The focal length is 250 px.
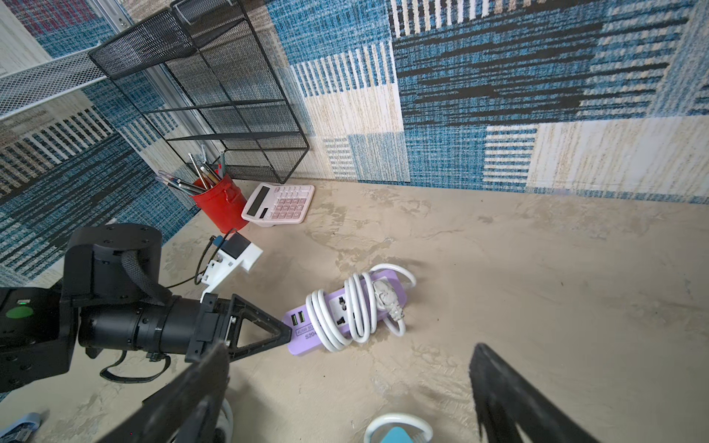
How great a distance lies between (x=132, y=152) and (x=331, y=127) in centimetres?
53.5

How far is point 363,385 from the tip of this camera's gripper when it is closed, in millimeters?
253

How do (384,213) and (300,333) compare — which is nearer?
(300,333)

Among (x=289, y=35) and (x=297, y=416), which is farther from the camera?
(x=289, y=35)

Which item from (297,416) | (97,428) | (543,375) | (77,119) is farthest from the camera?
(77,119)

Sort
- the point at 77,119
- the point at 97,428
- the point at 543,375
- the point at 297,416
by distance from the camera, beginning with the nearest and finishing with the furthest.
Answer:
1. the point at 543,375
2. the point at 297,416
3. the point at 97,428
4. the point at 77,119

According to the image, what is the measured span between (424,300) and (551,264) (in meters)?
0.17

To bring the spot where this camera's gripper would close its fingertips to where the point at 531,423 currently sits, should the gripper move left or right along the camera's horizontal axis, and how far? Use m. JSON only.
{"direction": "right", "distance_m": 0.048}

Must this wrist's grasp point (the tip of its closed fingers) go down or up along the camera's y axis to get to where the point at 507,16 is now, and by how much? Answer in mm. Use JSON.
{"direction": "up", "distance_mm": 290}

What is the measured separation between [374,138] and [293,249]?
272 mm

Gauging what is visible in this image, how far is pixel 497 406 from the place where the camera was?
82 millimetres

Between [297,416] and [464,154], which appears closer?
[297,416]

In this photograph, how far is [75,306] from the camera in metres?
0.23

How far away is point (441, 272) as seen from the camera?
37.5 cm

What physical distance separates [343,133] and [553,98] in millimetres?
363

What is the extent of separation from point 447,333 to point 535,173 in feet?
0.99

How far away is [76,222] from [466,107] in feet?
2.82

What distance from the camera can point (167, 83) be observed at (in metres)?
0.65

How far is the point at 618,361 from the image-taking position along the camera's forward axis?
25.2cm

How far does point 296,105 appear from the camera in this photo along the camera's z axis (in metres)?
0.56

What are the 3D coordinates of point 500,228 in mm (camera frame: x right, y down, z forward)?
(237, 14, 395)

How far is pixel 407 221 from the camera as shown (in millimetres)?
464

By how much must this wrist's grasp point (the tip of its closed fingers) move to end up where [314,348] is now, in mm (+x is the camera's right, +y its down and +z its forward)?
(-46, 100, 217)

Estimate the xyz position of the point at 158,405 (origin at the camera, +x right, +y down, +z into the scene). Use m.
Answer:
(-0.051, 0.046, 0.066)

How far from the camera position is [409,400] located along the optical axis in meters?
0.28

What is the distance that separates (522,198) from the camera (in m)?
0.42

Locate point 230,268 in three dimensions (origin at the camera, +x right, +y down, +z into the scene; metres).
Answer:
(-0.150, 0.058, 0.313)
